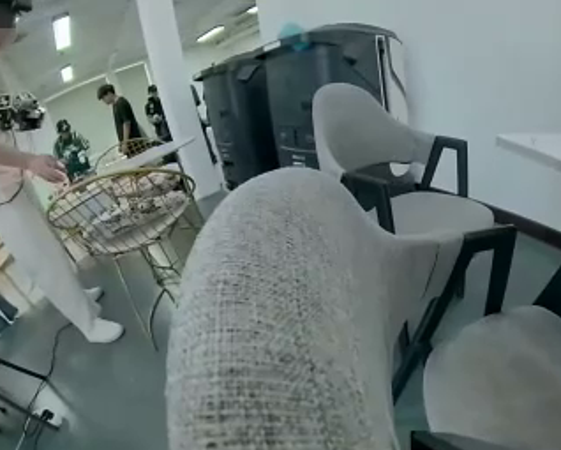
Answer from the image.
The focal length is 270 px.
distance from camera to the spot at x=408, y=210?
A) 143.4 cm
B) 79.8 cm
B

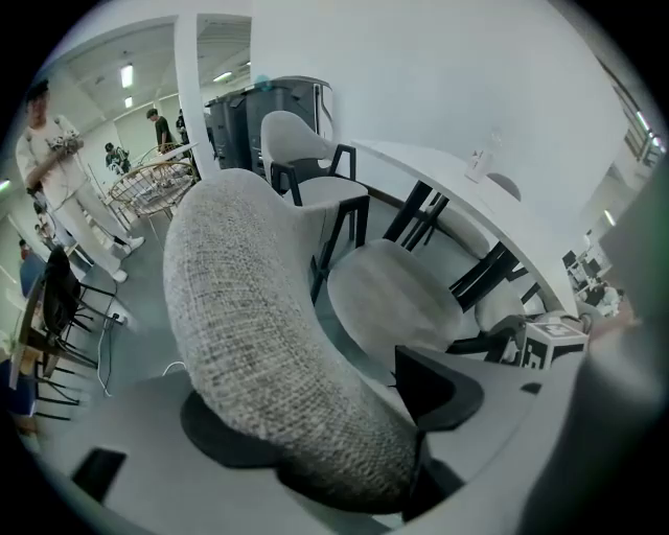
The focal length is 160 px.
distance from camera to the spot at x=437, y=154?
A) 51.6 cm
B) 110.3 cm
A

